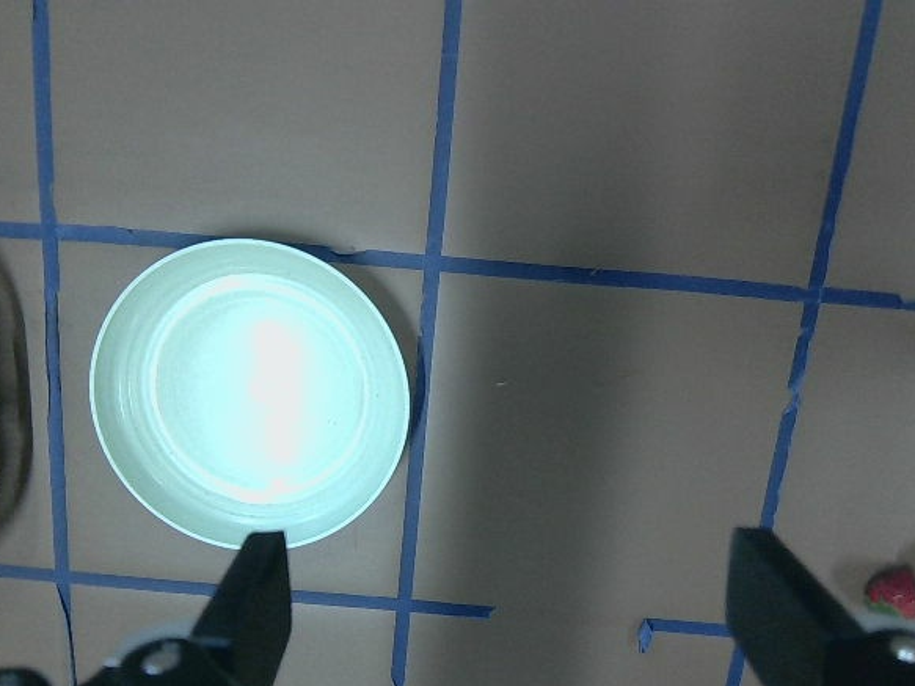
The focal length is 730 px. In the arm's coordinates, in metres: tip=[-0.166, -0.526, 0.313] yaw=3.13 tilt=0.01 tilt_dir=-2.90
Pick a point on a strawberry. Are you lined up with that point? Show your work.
Strawberry: pixel (892, 592)
Where the gripper would land: (479, 335)
Error right in the picture: about 0.272 m
Error up in the picture: about -0.177 m
Picture right, in the arm's axes = (cos(yaw), sin(yaw)) = (cos(3.13), sin(3.13)) = (-1.000, 0.012)
Picture up, in the arm's axes = (-sin(yaw), cos(yaw)) = (-0.012, -1.000)
Move = error right * picture right + error up * picture up = 0.272 * (-1.000, 0.012) + (-0.177) * (-0.012, -1.000) = (-0.270, 0.180) m
Goal = tip + move = (-0.166, -0.526) + (-0.270, 0.180) = (-0.436, -0.346) m
Distance to move = sqrt((-0.270)^2 + 0.180^2) = 0.324 m
Lined up (within 0.02 m)? 0.324 >= 0.02, so no
